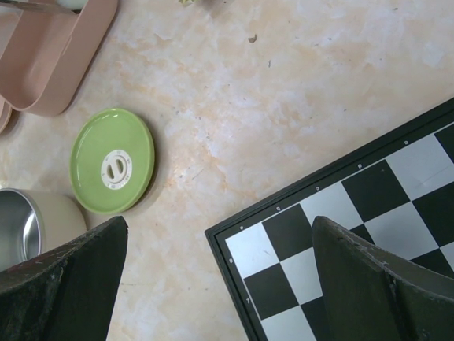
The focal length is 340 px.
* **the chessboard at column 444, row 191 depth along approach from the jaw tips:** 6.1 centimetres
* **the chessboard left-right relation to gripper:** right
